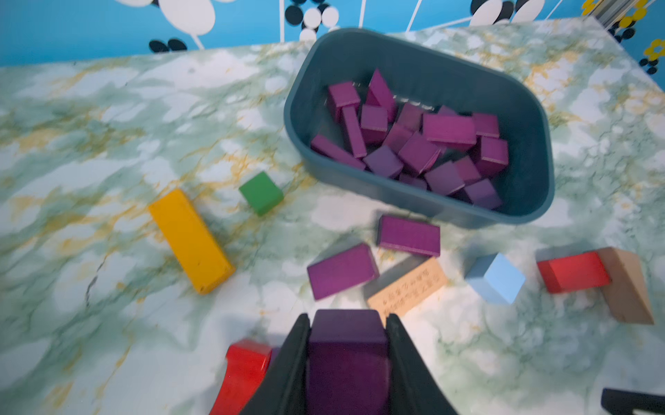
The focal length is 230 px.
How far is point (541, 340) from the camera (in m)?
0.217
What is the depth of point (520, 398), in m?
0.198
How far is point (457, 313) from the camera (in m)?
0.217
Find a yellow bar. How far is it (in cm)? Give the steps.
Pixel: (190, 240)
Endpoints: (161, 198), (219, 284)
Size in the image = √((219 - 161)² + (284 - 198)²) = 104 px
Real size ≈ 9.1 cm
Distance from the camera = focal length × real size / size in the image = 230 × 9.1 / 104 = 20.1 cm
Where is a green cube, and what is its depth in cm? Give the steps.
Pixel: (260, 192)
Endpoints: (251, 179), (272, 207)
Size in the image = √((272 - 251)² + (207 - 179)²) = 35 px
Real size ≈ 3.3 cm
Distance from the camera = focal length × real size / size in the image = 230 × 3.3 / 35 = 21.7 cm
